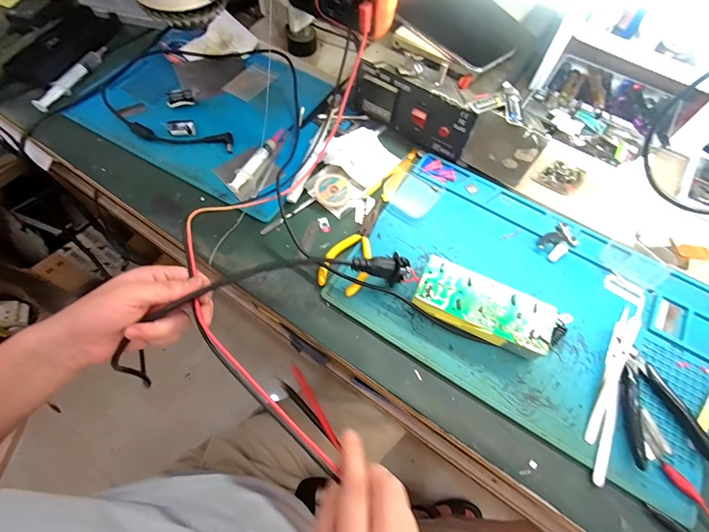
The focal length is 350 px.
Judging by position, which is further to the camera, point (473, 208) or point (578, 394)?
point (473, 208)

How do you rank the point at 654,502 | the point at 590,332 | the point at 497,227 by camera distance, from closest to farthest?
the point at 654,502 → the point at 590,332 → the point at 497,227

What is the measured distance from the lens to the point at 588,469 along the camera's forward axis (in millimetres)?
306

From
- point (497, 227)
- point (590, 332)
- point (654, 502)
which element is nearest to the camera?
point (654, 502)

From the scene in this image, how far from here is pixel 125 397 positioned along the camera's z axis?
1.01m

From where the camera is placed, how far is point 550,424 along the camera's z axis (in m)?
0.32

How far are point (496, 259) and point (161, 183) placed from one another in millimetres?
420

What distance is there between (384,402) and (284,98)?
1.470ft

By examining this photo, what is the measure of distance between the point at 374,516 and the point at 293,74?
0.54 metres

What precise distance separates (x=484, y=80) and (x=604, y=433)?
39.2cm

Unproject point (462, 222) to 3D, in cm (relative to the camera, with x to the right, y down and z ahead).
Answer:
(13.0, -5.2, 42.0)

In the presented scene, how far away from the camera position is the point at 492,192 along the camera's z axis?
440 millimetres

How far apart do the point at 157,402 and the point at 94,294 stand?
889 millimetres

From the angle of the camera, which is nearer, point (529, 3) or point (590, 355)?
point (590, 355)

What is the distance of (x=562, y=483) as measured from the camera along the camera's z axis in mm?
303

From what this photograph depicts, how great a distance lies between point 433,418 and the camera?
0.33 m

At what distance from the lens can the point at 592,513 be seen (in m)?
0.29

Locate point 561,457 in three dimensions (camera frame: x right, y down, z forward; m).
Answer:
(0.186, 0.171, 0.312)

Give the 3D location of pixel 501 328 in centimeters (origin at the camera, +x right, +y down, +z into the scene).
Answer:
(14.2, 6.0, 33.6)

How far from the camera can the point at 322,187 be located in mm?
424

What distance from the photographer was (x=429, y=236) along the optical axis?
41.0 cm

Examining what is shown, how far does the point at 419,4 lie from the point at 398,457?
1.03 m

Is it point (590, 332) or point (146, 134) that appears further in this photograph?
point (146, 134)
